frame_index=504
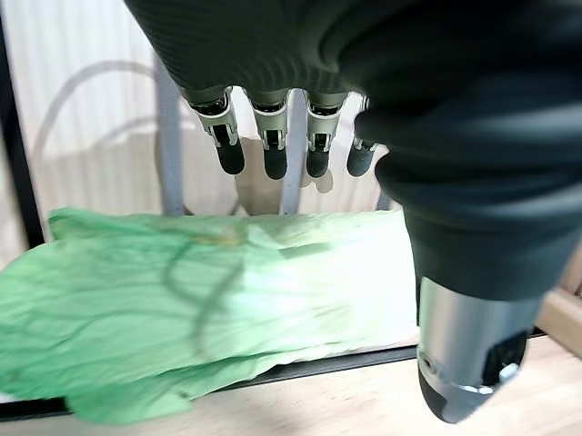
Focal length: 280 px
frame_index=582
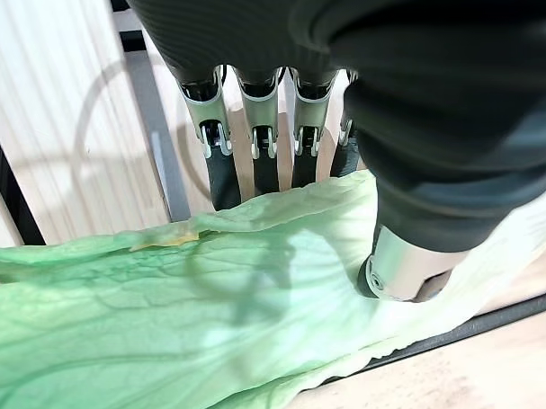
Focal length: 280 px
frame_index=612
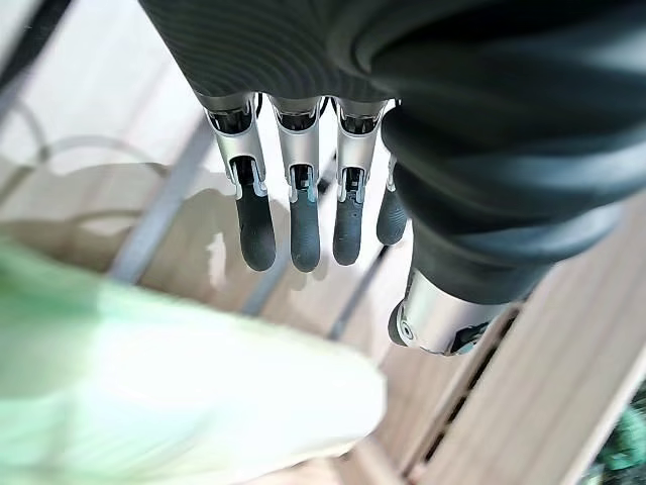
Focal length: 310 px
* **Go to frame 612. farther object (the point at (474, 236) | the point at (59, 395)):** the point at (59, 395)
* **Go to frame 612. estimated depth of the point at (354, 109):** 11.8 centimeters
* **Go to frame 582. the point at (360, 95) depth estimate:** 6.1 centimeters
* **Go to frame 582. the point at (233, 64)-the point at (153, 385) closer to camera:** the point at (233, 64)
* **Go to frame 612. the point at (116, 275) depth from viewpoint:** 19.8 centimeters
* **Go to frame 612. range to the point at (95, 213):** 18.4 centimeters
